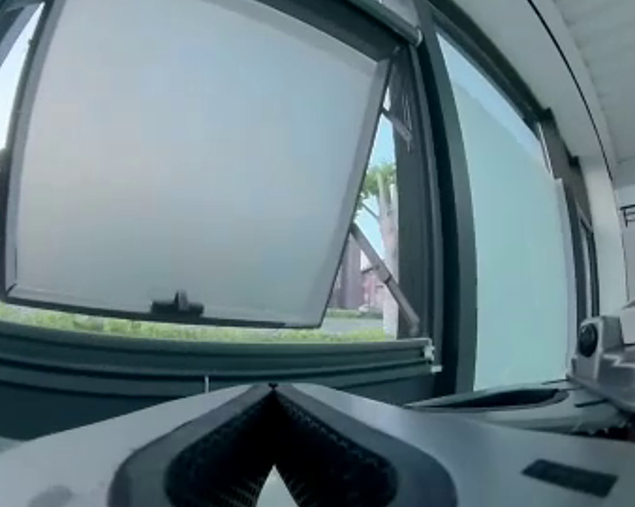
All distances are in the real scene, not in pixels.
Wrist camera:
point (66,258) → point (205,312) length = 0.336 metres.
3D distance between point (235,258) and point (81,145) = 0.417 metres.
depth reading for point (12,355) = 0.168 metres.
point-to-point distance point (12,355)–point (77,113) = 0.476 metres.
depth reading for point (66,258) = 0.450 metres.
